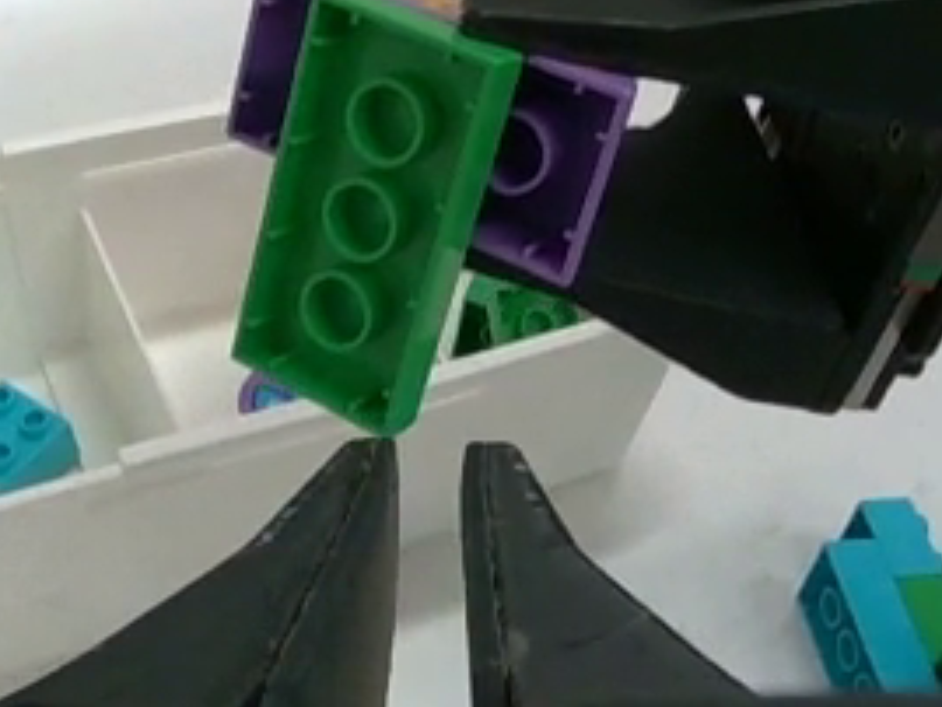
[request] A list of the two items meant to run from right to left was accidentally written left to right. Which item heads that mistaken list, the purple brick @ <569, 117> or the green brick @ <397, 117>?
[reply] The green brick
[request] Between the purple brick @ <569, 117> and the green brick @ <397, 117>, which has the smaller pixel column number, counting from the image's left edge: the green brick @ <397, 117> or the purple brick @ <569, 117>?
[reply] The green brick
